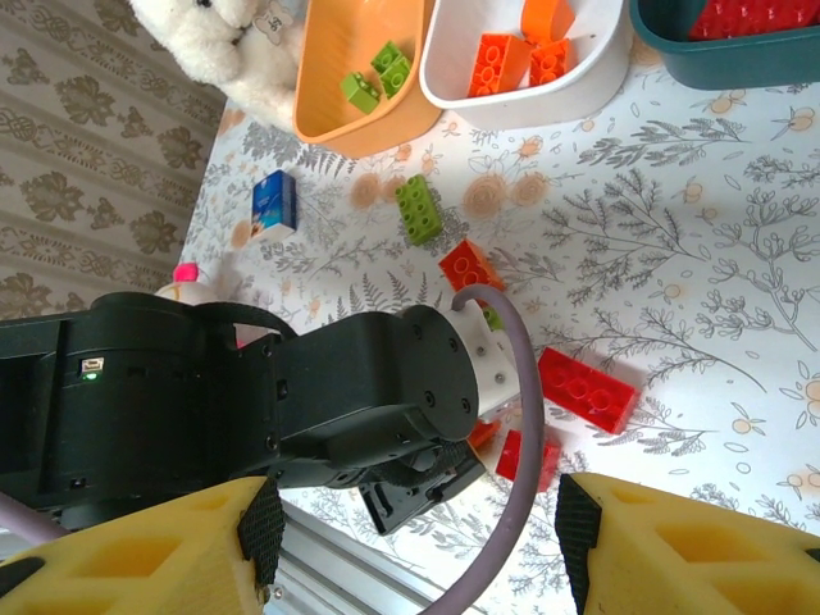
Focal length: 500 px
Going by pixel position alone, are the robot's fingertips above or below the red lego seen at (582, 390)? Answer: below
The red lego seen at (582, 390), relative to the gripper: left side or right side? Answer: right
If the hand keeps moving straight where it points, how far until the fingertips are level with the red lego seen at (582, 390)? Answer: 0.197 metres
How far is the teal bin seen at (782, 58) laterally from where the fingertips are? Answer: right by 0.204 metres
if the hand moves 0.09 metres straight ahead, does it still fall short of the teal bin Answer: yes
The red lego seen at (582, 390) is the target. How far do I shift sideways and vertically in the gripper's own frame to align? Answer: right by 0.108 metres; down by 0.111 metres
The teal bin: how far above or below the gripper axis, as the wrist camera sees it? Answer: up by 0.081 metres
